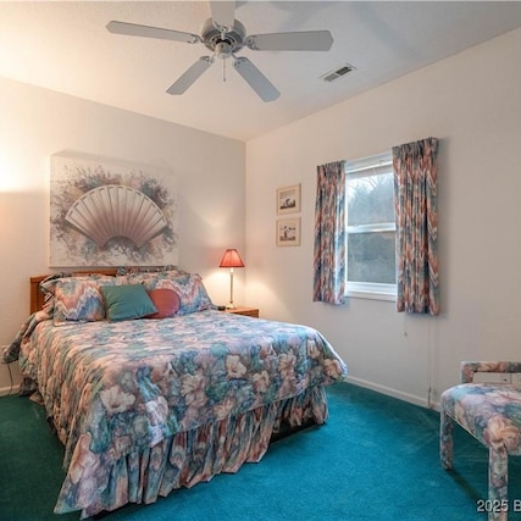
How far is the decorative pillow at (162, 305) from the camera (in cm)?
310.2
